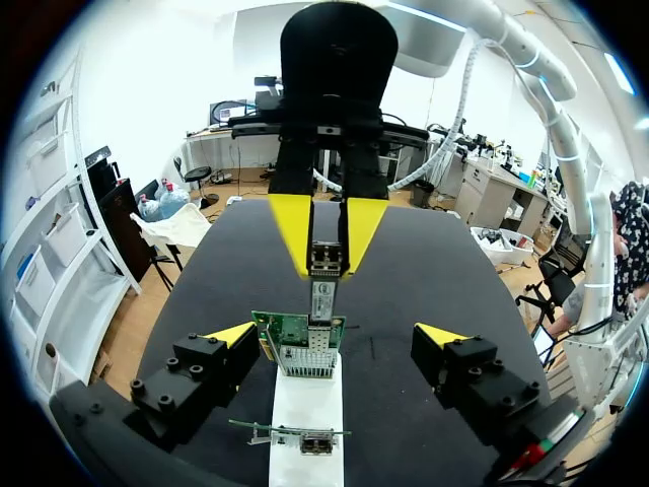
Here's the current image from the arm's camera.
> how far is pixel (437, 242) from pixel (362, 401) in real life
Give it in cm.
39.1
> Camera-to-optical module located at (322, 268) range? Give it in cm.
11.2
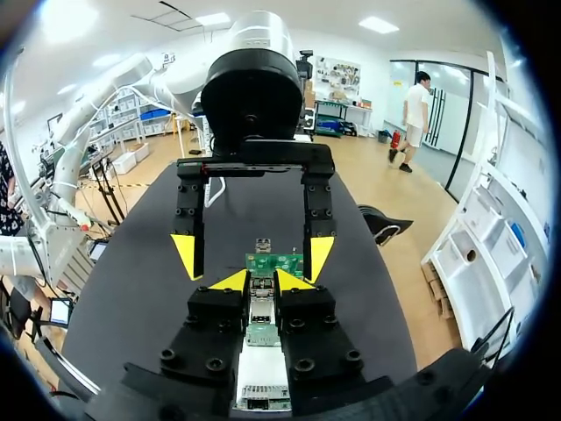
> how far is pixel (211, 246) from the small silver optical module located at (261, 307) in real life
Give it in cm.
28.9
> Camera-to-small silver optical module located at (261, 307) range? Give it in cm.
11.4
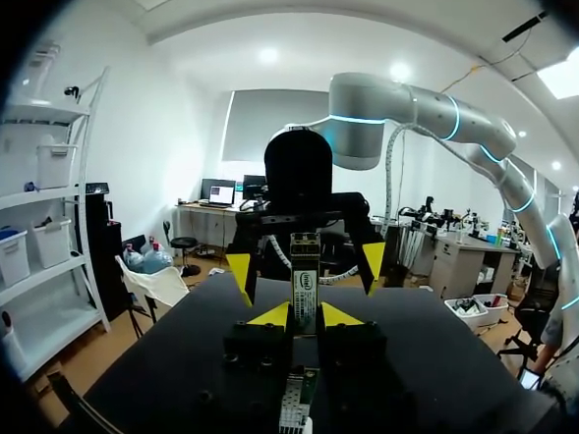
> how far is pixel (406, 215) from the optical module located at (305, 280) in real life
Give it in cm.
239.9
> Camera-to-optical module located at (305, 280) range? Give it in cm.
10.8
